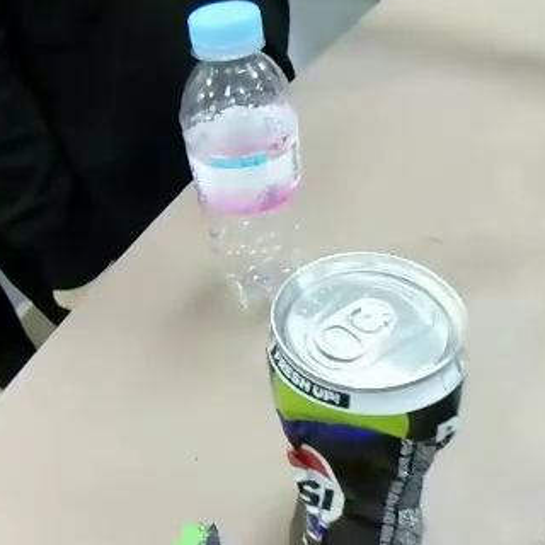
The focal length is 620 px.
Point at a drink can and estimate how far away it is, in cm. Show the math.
Position in the image: (368, 327)
Edge pixels: (282, 421), (455, 428)
Apparent size = √((455 - 282)² + (428 - 421)²) = 173 px
Real size ≈ 4.9 cm
Distance from the camera = focal length · real size / apparent size = 620 · 4.9 / 173 = 17.6 cm
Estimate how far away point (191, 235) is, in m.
0.406
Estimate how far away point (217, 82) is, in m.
0.248
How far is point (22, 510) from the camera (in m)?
0.283
